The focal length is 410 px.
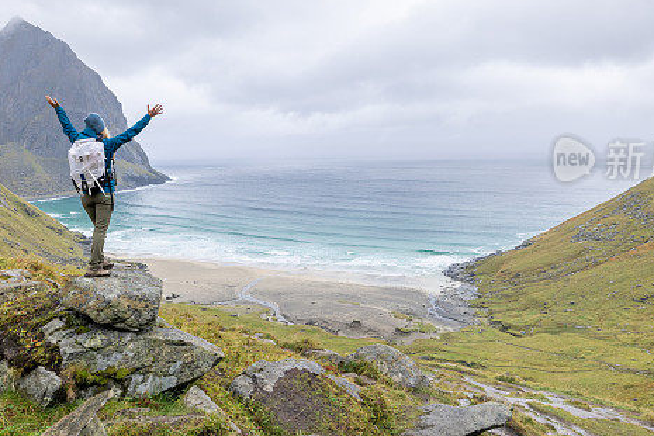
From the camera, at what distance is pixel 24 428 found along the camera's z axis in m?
7.71

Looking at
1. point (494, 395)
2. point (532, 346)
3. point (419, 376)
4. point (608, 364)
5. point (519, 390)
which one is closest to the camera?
point (419, 376)

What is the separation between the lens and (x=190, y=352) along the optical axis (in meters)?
10.7

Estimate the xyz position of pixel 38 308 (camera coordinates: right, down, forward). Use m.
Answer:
(-6.81, 2.04, 9.60)

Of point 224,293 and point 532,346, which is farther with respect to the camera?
point 224,293

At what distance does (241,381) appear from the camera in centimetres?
1206

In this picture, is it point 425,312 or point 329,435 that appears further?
point 425,312

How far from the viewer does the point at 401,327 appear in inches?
2437

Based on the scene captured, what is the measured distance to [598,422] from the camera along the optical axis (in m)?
24.7

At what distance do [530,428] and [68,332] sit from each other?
1760 cm

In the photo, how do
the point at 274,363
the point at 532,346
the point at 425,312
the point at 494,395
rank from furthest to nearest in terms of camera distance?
1. the point at 425,312
2. the point at 532,346
3. the point at 494,395
4. the point at 274,363

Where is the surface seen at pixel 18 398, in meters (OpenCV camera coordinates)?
(-6.20, 3.51, 8.43)

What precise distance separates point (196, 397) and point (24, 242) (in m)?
85.9

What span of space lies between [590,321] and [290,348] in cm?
5929

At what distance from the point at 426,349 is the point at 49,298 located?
157ft

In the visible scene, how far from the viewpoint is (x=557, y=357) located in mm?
52590

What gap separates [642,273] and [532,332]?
87.8 ft

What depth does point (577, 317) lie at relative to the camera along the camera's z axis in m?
67.3

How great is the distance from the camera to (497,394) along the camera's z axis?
28.6m

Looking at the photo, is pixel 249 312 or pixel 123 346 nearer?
pixel 123 346

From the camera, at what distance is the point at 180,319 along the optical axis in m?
20.9

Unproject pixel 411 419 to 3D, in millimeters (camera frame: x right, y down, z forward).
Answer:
(2442, 5918, 13708)

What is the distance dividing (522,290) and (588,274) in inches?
454
